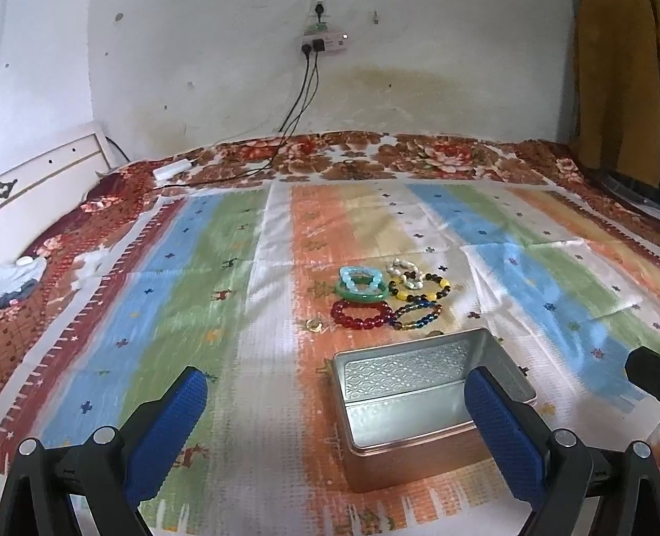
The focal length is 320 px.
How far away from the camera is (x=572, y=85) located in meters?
1.00

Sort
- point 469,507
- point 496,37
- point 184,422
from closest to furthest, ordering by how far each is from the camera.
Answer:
1. point 184,422
2. point 469,507
3. point 496,37

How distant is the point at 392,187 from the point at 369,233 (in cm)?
31.1

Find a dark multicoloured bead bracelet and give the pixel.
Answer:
(416, 315)

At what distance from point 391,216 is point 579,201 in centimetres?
75.0

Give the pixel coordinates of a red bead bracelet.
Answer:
(361, 314)

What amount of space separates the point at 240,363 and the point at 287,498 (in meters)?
0.16

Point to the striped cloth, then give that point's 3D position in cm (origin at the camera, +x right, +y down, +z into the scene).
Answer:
[205, 303], at (-17.0, 4.7, 41.2)

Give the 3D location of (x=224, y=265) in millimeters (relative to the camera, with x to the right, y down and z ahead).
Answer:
(-172, -5, 501)

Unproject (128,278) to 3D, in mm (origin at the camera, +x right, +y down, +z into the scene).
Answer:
(-349, 14, 475)

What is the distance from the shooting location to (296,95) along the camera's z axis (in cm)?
105.4

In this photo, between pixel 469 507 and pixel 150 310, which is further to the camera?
pixel 150 310

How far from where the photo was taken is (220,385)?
28.9cm

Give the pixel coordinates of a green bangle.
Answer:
(362,286)

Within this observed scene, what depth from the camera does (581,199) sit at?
840 millimetres

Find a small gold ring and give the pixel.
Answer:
(312, 324)

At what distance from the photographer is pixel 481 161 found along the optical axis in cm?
101.3

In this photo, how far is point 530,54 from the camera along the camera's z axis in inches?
37.23

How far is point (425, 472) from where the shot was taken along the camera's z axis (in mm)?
194

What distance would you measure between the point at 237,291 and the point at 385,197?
0.47 meters

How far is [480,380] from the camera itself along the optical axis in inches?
3.74

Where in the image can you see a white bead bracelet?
[405, 272]

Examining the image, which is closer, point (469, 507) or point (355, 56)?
point (469, 507)
